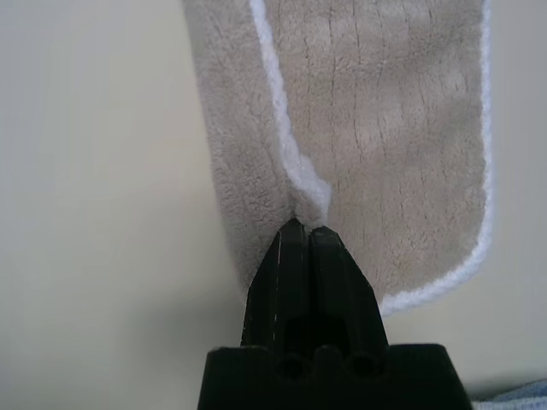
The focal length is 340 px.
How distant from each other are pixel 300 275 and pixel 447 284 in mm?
122

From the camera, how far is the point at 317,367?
63mm

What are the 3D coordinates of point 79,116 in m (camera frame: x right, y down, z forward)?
(-0.076, -0.035, 0.134)

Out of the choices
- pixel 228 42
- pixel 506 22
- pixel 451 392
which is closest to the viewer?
pixel 451 392

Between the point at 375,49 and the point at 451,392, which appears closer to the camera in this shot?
the point at 451,392

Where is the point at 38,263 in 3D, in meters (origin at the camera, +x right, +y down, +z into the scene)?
(-0.092, 0.023, 0.133)

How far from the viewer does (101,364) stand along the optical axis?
14.2 centimetres

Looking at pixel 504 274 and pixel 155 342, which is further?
pixel 504 274

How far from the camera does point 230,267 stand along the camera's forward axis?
15.5 centimetres

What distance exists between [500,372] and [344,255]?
18.6 centimetres

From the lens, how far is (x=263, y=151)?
0.14 m

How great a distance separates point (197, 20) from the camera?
0.14 metres

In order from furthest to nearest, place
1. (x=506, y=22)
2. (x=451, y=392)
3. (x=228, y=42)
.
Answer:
(x=506, y=22) → (x=228, y=42) → (x=451, y=392)

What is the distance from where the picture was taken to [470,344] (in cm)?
20.1

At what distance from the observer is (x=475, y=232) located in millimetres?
180

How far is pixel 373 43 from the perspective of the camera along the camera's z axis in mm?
145

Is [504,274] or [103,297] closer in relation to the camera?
[103,297]

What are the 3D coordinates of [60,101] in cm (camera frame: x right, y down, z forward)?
(-8.2, -4.1, 13.1)

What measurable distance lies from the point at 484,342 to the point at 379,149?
0.475 feet

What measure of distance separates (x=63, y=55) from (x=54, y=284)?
0.09 metres

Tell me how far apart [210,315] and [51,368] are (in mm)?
67

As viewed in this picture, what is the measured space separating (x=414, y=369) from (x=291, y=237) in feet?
0.19

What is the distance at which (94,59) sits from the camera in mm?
134
